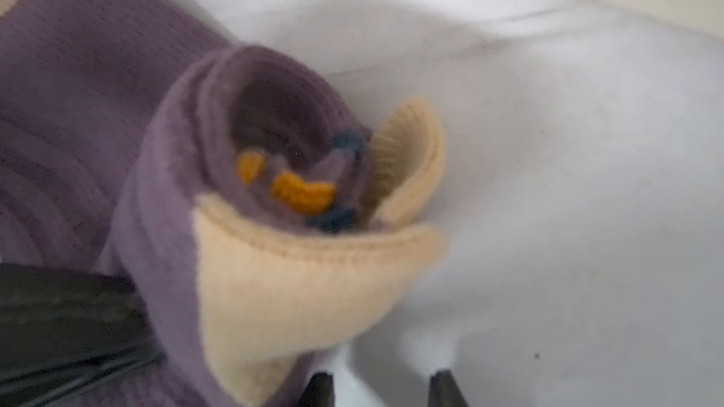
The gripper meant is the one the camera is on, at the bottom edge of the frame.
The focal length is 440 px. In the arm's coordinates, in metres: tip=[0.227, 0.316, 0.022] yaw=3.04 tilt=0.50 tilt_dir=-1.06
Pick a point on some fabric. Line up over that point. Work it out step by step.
Fabric: pixel (50, 152)
Spot straight below the gripper: (387, 372)
Offset right in the picture ≈ -0.082 m
Offset up in the picture ≈ 0.050 m
Picture right, in the arm's axes = (cos(yaw), sin(yaw)) = (cos(3.04), sin(3.04)) = (-0.995, 0.101)
Picture up, in the arm's axes = (-sin(yaw), cos(yaw)) = (-0.101, -0.995)
Move = offset right × picture right + offset up × picture up = -0.082 × (-0.995, 0.101) + 0.050 × (-0.101, -0.995) = (0.077, -0.058) m
Target = tip + move = (0.227, 0.316) + (0.077, -0.058) = (0.304, 0.258) m
Distance to move = √(0.077² + (-0.058)²) = 0.096 m
Lined up to begin with (within 0.02 m)? 0.096 ≥ 0.02, so no
